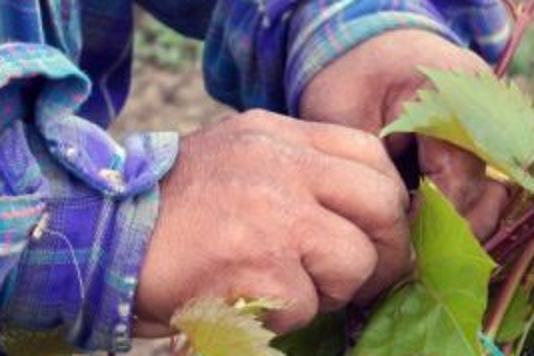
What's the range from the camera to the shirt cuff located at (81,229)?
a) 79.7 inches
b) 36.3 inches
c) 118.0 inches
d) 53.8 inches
b
